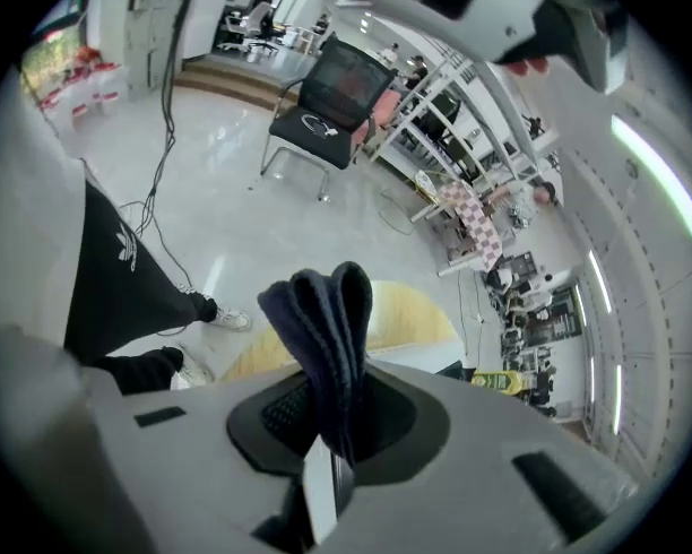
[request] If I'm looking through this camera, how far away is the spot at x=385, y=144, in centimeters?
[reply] 179.5
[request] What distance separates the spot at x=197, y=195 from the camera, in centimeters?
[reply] 75.6
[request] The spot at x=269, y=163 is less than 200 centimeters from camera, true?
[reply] yes
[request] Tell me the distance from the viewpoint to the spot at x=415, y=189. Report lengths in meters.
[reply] 2.435
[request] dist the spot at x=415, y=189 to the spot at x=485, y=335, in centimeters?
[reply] 271.9
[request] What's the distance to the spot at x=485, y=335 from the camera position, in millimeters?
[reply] 2395
